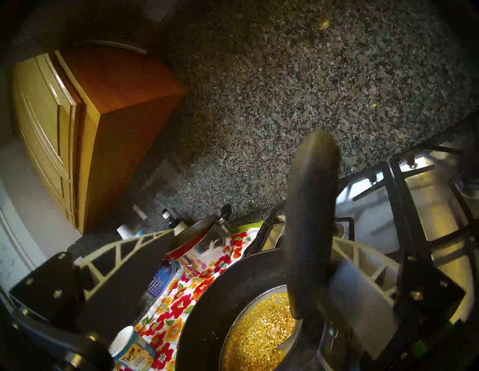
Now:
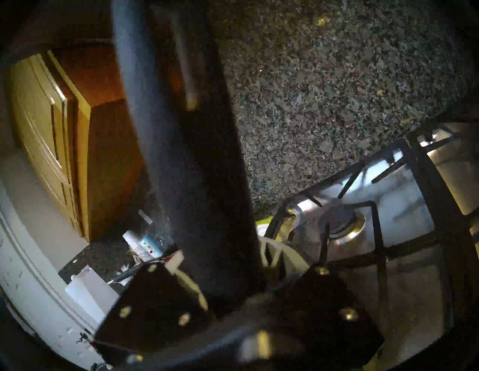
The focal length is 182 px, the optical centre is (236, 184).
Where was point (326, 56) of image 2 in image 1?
[323, 79]
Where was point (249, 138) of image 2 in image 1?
[246, 147]
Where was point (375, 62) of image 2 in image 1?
[369, 88]
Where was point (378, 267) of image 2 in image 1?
hidden
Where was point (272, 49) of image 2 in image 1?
[273, 68]
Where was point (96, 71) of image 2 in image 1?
[104, 76]
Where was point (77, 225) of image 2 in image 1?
[72, 217]
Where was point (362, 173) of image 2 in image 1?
[347, 188]
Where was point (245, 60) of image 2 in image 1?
[247, 76]
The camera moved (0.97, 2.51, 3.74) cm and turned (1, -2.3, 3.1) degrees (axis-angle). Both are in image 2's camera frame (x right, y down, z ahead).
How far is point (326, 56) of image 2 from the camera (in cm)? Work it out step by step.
Match in image 1: (323, 79)
Lens distortion: too large to triangulate
Depth ≈ 32.6 cm
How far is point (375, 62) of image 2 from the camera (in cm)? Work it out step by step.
Match in image 1: (369, 88)
Lens distortion: too large to triangulate
Depth ≈ 28.9 cm
